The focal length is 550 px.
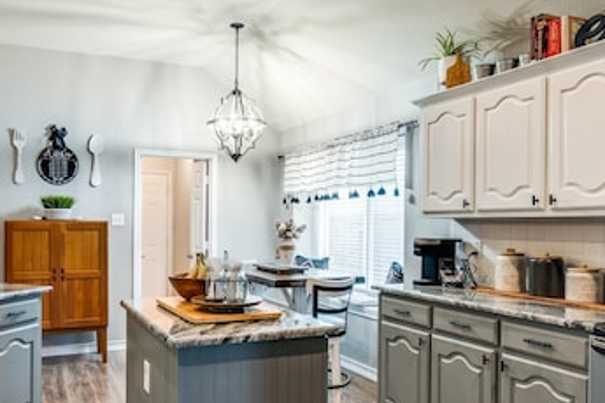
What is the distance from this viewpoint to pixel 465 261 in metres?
3.64

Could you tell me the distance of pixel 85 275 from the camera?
4.84 metres

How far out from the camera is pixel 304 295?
4.69m

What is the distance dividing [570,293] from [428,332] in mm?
730

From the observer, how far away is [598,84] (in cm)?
272

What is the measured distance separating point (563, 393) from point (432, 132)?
5.82 feet

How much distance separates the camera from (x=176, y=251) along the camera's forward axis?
23.4ft

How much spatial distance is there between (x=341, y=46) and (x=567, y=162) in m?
2.01

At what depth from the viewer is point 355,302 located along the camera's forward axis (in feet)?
15.8

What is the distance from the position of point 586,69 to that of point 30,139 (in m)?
4.50

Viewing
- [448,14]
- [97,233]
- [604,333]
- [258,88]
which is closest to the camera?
[604,333]

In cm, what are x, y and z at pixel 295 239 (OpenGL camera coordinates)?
(-9, -39, -565)

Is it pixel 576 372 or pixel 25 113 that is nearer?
pixel 576 372

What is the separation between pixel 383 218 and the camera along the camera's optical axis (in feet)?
15.8

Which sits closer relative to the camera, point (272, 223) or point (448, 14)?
point (448, 14)

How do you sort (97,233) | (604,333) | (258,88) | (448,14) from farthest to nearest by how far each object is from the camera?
(258,88)
(97,233)
(448,14)
(604,333)

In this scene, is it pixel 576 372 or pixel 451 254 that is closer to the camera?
pixel 576 372

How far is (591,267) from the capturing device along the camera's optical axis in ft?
10.0

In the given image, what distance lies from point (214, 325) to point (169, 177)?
5.38m

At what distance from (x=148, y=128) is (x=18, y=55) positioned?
139cm

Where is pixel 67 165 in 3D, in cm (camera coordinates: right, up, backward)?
(-229, 35, -512)

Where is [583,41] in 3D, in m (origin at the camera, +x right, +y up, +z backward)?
(1.31, 0.76, -2.82)

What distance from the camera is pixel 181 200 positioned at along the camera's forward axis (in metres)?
7.14
